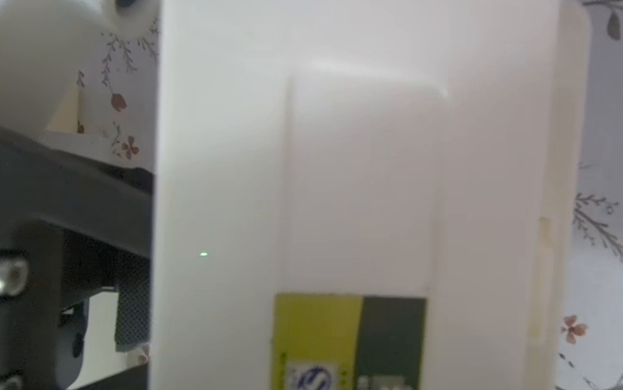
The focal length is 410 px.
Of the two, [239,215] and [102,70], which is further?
[102,70]

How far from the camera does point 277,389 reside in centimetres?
7.3

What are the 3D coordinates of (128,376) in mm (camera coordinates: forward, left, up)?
(91, 40, -38)

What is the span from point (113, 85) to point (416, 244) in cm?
23.7

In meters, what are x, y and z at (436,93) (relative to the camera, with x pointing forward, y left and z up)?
(0.073, -0.023, 0.017)

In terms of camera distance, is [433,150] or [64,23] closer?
[433,150]

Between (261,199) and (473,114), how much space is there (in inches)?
1.62

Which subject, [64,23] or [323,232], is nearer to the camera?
[323,232]

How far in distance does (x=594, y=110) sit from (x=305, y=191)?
0.459 ft

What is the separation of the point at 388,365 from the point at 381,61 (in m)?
0.052

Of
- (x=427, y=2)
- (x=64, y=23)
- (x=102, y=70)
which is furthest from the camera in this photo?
(x=102, y=70)

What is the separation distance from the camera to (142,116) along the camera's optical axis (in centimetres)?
24.7

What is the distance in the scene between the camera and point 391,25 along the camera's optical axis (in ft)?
0.237

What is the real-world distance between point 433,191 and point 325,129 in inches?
0.89

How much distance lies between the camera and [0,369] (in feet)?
0.255

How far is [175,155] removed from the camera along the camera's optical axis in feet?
0.235

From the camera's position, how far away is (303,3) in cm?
7.1

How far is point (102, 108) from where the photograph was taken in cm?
26.0

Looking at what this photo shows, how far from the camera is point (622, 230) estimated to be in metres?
0.146

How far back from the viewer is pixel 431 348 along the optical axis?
0.075 m

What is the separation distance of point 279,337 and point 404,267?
26 mm

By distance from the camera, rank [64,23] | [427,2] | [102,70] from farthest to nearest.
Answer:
[102,70] > [64,23] > [427,2]

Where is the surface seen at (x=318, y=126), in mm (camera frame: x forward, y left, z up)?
(73, -2, 11)
